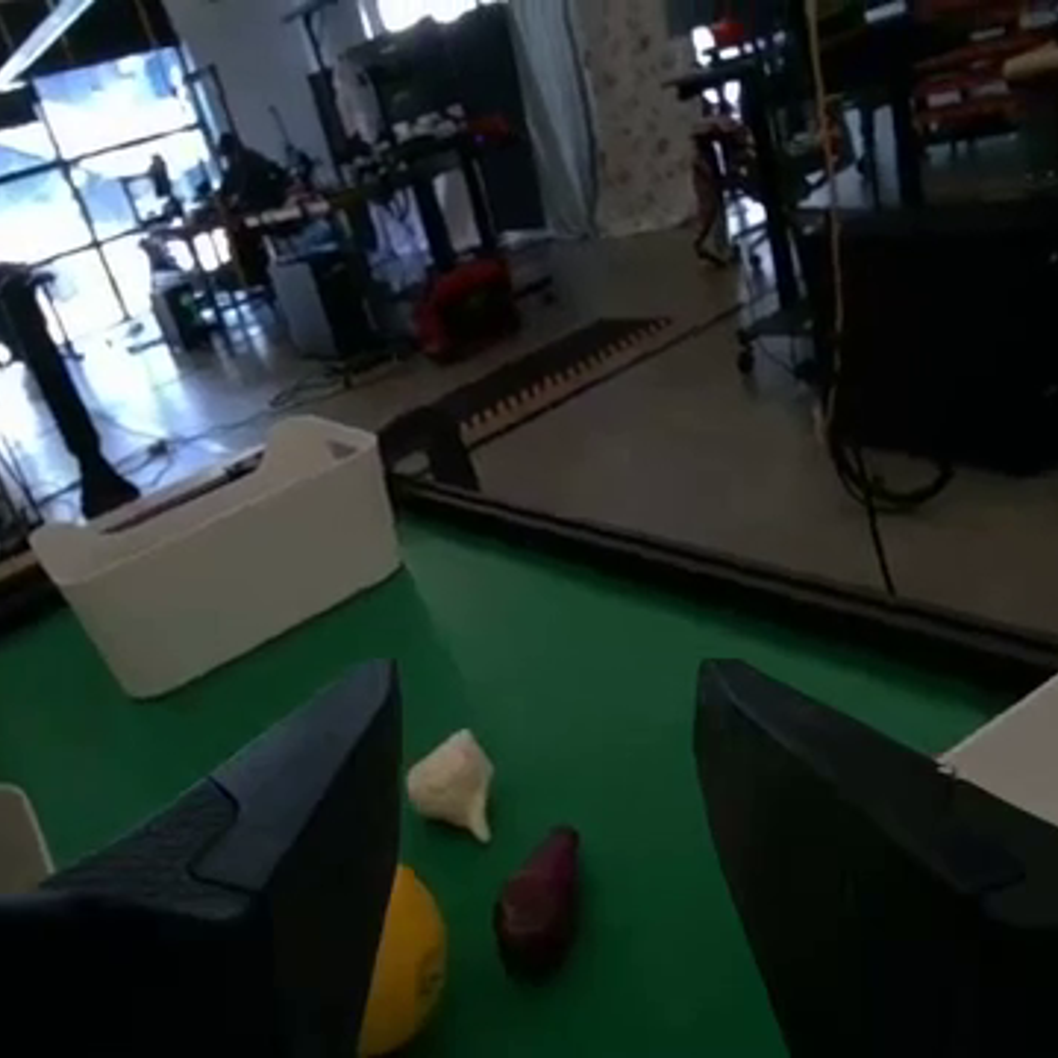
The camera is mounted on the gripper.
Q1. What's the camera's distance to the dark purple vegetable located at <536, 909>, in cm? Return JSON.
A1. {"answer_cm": 28.7}

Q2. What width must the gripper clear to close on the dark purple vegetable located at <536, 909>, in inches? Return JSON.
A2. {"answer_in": 1.0}

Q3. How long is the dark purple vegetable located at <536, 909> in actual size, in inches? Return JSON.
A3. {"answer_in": 1.5}

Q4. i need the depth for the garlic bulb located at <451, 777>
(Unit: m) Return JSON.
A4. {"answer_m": 0.348}

